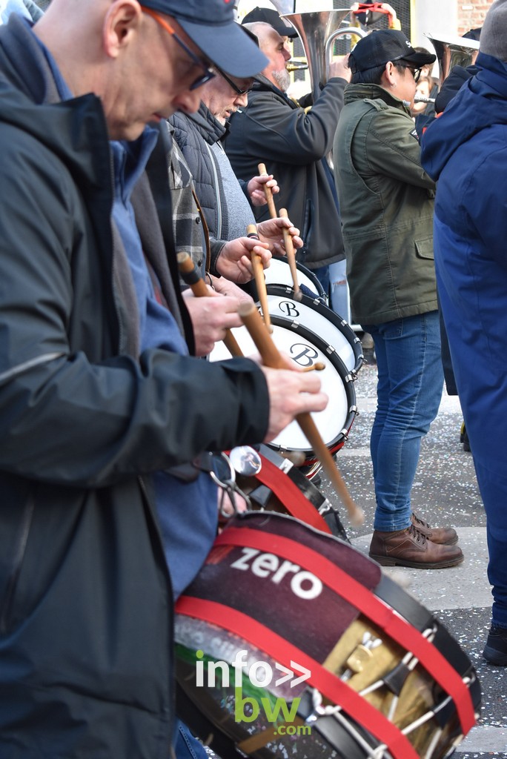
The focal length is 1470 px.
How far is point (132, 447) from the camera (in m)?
2.489
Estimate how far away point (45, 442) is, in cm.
246.8
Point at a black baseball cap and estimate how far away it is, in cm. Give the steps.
Location: (385, 51)
Opposite edges: (350, 53), (435, 55)
Span in the image = √((435 − 350)² + (55 − 53)²) = 85 px
Real span ≈ 27.1 cm
Distance from the camera = focal length × real span / span in the image = 1470 × 27.1 / 85 = 468.7 cm
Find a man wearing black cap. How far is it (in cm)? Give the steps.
Location: (393, 284)
Opposite edges: (375, 33), (413, 565)
Span in the image = √((413 − 375)² + (565 − 33)²) = 533 px
Real span ≈ 164.3 cm
Distance from the camera = focal length × real span / span in the image = 1470 × 164.3 / 533 = 453.1 cm
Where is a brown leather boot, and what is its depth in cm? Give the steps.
Location: (412, 550)
Opposite edges: (370, 544), (463, 558)
Span in the image = √((463 − 370)² + (558 − 544)²) = 94 px
Real span ≈ 28.8 cm
Distance from the camera = focal length × real span / span in the image = 1470 × 28.8 / 94 = 450.4 cm
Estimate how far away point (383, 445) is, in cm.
450.6
